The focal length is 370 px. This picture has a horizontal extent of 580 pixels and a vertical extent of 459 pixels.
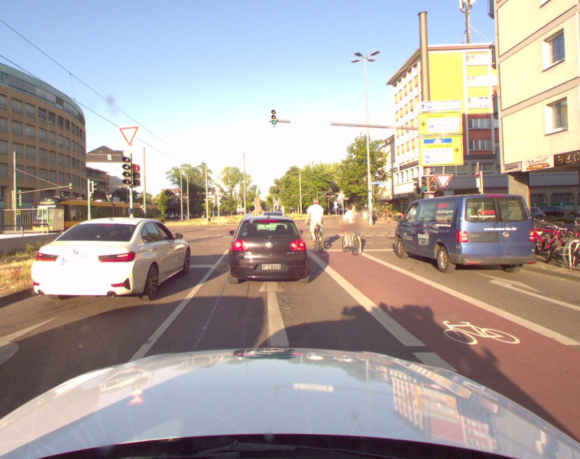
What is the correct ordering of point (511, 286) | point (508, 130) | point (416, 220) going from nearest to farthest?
1. point (511, 286)
2. point (416, 220)
3. point (508, 130)

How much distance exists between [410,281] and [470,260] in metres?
1.65

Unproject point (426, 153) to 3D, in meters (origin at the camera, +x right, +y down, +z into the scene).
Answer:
(6.81, -3.87, 19.50)

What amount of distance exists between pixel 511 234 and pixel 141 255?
8026 millimetres

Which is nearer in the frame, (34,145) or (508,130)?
(508,130)

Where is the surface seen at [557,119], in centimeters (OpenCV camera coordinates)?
(1125, -466, 1668)

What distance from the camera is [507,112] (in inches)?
774

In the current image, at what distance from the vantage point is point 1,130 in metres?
53.1

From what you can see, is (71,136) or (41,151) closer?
(41,151)

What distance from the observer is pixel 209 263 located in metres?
10.8

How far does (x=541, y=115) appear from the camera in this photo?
56.9 ft

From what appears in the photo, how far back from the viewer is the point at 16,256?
11.8m

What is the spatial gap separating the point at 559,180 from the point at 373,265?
51764mm

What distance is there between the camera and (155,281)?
6.76 metres

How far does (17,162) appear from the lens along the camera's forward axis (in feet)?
183

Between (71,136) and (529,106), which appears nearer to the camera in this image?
(529,106)

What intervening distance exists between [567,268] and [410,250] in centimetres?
372

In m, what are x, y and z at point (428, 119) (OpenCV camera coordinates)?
(6.91, -5.54, 19.39)

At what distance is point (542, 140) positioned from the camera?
17402mm

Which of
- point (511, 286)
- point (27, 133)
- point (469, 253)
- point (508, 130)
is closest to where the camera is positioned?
point (511, 286)

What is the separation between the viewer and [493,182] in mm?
50562

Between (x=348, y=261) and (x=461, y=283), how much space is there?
3.94 metres

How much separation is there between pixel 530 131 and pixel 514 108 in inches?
68.5
